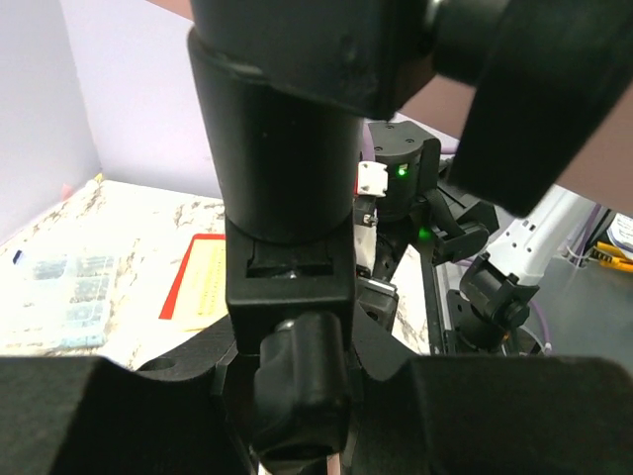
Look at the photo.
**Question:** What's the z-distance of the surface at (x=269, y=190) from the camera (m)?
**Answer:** ~0.070 metres

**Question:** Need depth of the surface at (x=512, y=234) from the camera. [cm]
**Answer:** ~47.4 centimetres

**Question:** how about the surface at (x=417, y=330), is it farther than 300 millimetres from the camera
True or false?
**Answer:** true

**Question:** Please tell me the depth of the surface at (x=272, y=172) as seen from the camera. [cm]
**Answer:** ~6.7 centimetres

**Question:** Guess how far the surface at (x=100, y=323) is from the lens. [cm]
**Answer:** ~49.5 centimetres

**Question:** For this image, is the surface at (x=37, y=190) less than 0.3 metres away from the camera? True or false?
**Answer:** false

